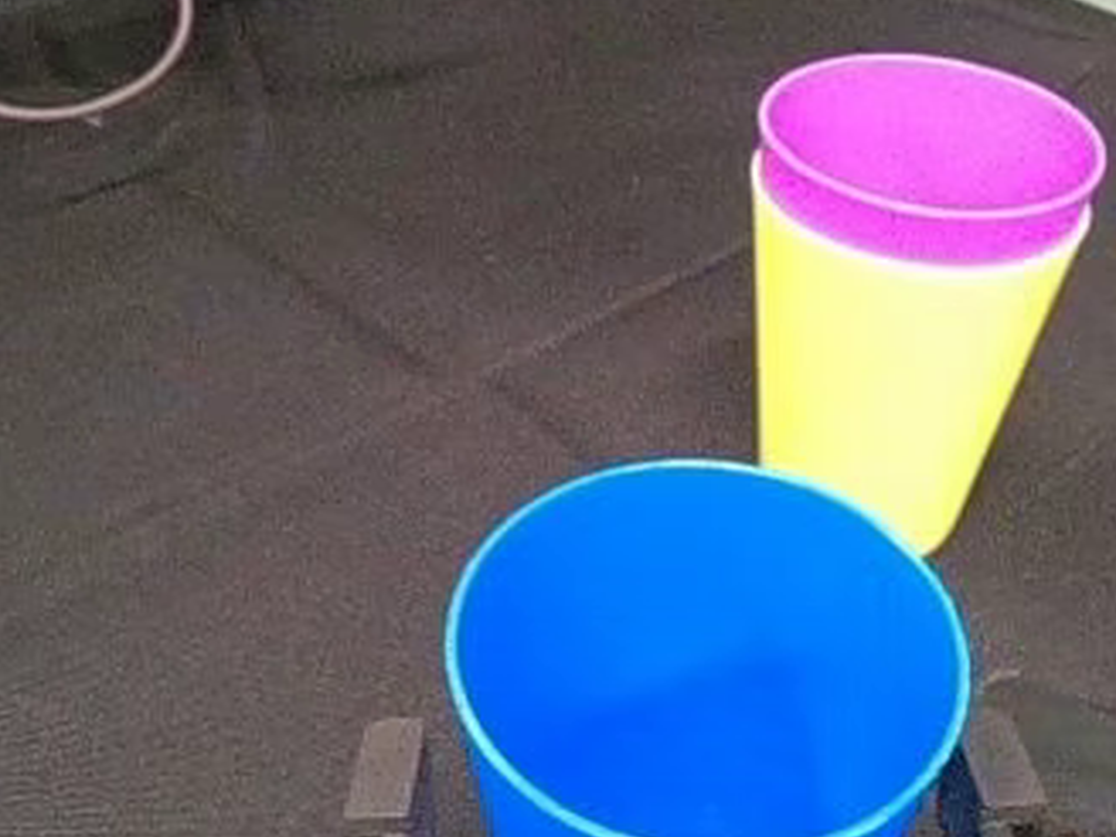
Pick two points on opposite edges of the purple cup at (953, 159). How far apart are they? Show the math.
Actual span: about 6.2 cm
Edge pixels: (763, 159), (1104, 159)
Apparent span = 1104 - 763 = 341 px
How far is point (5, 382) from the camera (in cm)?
32.6
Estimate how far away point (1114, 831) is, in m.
0.24
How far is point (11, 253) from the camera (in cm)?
37.2
